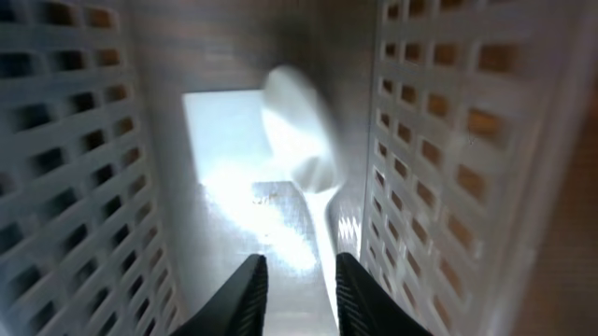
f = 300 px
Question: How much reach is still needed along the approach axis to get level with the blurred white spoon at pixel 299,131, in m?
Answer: approximately 0.068 meters

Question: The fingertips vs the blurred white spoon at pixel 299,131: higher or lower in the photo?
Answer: lower

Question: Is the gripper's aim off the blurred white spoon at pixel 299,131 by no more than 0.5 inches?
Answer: nope

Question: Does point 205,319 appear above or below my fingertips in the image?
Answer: below

